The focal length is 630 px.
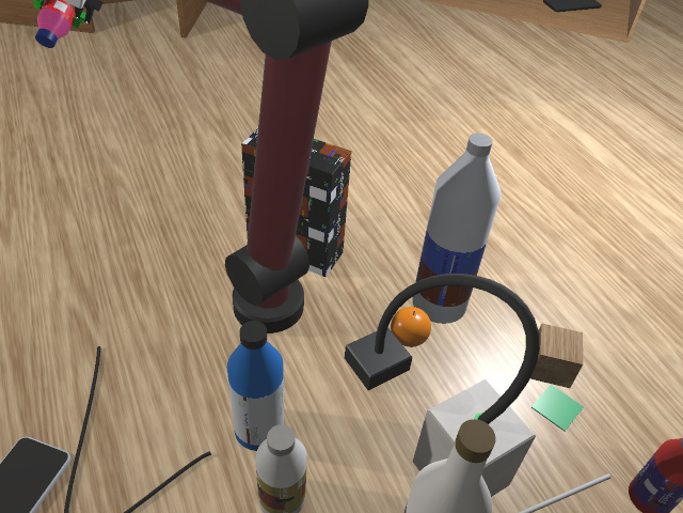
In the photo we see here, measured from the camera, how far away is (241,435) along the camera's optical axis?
0.800 m

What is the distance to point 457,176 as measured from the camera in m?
0.820

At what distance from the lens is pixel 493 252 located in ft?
3.631

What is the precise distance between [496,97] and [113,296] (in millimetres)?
976

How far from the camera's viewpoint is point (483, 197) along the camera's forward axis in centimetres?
82.0

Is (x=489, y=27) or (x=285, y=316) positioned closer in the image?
(x=285, y=316)

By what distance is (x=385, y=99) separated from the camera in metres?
1.448

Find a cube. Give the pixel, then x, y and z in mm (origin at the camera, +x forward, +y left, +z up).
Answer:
[558, 356], at (880, -302, -139)

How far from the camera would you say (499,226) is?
115.8 cm

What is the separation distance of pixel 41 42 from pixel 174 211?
1.116ft

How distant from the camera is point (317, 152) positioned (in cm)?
92.6

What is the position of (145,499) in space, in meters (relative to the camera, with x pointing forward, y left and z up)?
(0.758, 0.235, -0.291)

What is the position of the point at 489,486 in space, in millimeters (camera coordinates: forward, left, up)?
(749, -175, -272)

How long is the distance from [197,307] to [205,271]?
0.248 feet

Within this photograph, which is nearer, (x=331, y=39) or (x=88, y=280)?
(x=331, y=39)

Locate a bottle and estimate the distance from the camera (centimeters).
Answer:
(458, 229), 84.9 centimeters

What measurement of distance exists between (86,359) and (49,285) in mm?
167

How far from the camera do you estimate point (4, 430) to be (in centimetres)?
81.6
